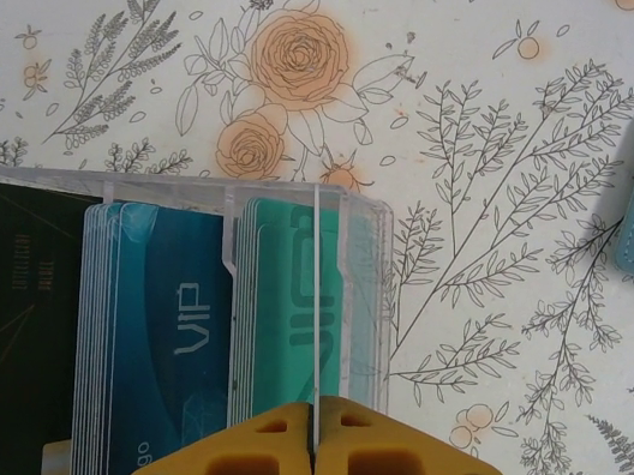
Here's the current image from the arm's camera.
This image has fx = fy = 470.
I want the depth gap: how far behind the spot at (58,461) is the spot at (380,128)? (in cm)
6.1
Would you say the spot at (422,198) sits under 8 centimetres away from the camera? Yes or no?
No
What's the distance from my viewpoint to the spot at (93,332)? (in cm)
12.0
How far does the spot at (238,325) lie from the point of view of this shot? (in cm)
13.3
Estimate how far the spot at (422,198) lies from the spot at (93,332) in the physical scene. (in cm)
12.3
Compare the depth of the spot at (223,440) and the spot at (551,463). Which is farther?
spot at (551,463)
What distance is there between the spot at (58,461) and the spot at (223,440)? (in cm)
8.3
